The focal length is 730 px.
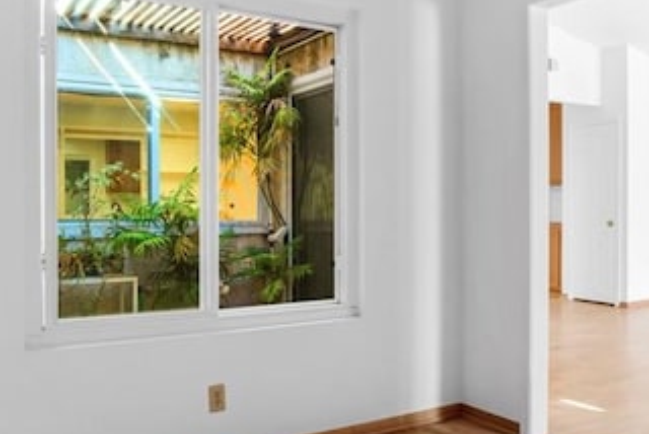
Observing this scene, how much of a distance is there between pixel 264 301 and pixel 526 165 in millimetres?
1487

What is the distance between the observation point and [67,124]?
314cm

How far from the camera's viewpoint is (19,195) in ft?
9.70

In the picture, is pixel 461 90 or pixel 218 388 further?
pixel 461 90

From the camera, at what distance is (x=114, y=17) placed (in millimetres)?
3254

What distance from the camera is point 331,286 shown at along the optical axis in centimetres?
382

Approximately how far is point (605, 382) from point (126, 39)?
3.62 m

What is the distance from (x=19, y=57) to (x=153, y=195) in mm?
777

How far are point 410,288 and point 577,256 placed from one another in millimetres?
5446

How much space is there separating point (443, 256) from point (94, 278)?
1835mm

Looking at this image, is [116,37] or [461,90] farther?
[461,90]

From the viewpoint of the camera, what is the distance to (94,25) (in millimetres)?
3213

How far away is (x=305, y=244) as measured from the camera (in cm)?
379

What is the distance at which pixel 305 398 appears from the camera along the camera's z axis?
357 cm

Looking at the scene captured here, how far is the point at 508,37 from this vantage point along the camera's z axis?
3746 mm

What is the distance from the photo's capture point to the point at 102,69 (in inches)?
127

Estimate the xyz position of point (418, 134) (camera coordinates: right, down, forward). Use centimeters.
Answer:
(52, -45, 392)

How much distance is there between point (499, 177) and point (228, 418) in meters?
1.83

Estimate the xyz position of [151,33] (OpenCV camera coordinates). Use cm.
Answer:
(-77, -83, 334)

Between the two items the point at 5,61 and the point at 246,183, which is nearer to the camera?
the point at 5,61

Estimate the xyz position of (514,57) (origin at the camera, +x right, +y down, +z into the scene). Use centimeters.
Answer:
(99, -83, 371)
